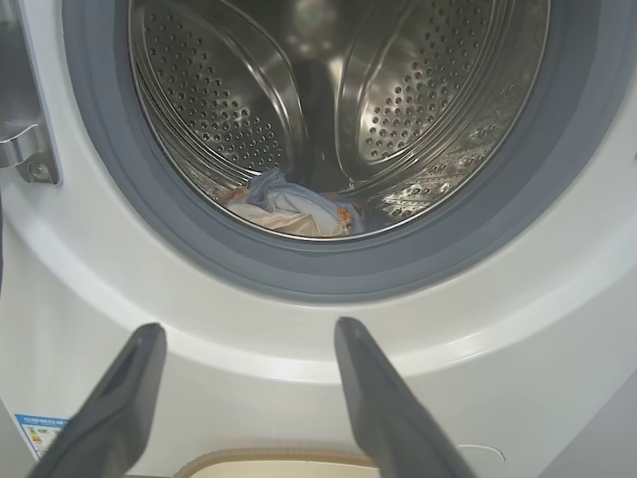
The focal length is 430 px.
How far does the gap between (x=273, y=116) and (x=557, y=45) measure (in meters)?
0.390

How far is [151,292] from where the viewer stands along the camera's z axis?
33.1 cm

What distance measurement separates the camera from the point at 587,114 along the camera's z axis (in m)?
0.286

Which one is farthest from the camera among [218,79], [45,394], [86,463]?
[218,79]

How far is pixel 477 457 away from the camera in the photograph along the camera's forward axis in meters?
0.459

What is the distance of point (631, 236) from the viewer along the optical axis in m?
0.326

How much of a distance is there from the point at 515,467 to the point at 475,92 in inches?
18.66

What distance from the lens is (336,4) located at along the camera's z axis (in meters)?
0.554

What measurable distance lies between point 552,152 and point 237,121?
43.4 centimetres

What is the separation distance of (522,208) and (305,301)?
0.171 m

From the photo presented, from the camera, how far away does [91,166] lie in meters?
0.277

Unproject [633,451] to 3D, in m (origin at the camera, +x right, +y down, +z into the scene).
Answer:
(0.465, 0.313, 0.637)

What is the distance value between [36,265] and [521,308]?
379mm

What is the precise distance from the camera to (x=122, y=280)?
0.323 m

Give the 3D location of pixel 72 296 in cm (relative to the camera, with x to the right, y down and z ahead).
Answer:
(-19.0, 4.4, 30.7)

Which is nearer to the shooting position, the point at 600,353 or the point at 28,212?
the point at 28,212

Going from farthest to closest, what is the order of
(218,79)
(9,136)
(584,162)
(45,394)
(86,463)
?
1. (218,79)
2. (45,394)
3. (584,162)
4. (9,136)
5. (86,463)

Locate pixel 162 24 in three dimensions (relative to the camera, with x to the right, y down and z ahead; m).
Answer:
(-0.199, -0.277, 0.555)

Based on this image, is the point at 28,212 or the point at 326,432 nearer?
the point at 28,212

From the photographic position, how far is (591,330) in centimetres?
36.3

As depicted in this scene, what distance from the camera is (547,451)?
18.21 inches

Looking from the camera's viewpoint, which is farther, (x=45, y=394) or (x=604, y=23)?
(x=45, y=394)

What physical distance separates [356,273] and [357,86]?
0.355 meters
